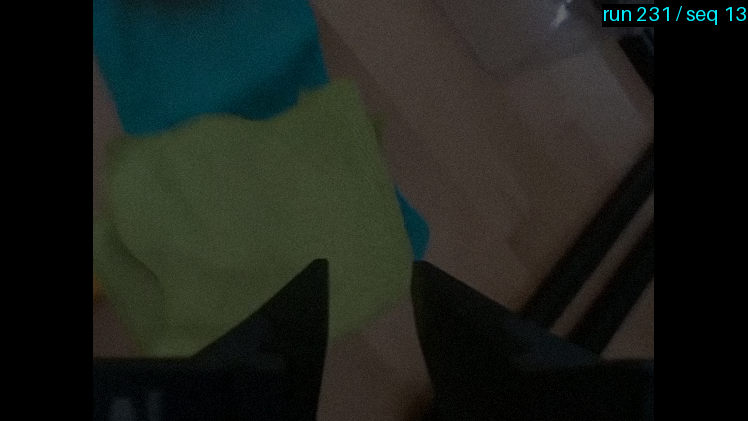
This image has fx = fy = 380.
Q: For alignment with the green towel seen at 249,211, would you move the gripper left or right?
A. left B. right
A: A
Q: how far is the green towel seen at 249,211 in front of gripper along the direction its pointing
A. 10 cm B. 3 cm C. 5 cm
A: A
